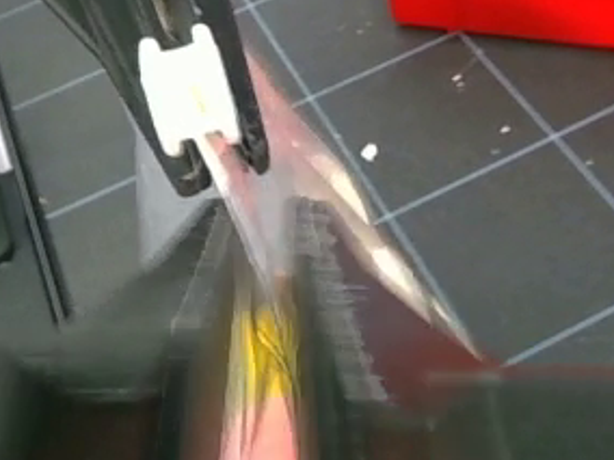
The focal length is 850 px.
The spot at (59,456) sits 4.2 centimetres from the camera.
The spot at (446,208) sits 47.5 centimetres from the camera.
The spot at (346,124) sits 51.9 centimetres from the camera.
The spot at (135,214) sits 50.7 centimetres from the camera.
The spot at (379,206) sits 48.3 centimetres from the camera.
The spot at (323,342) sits 8.9 centimetres from the camera.
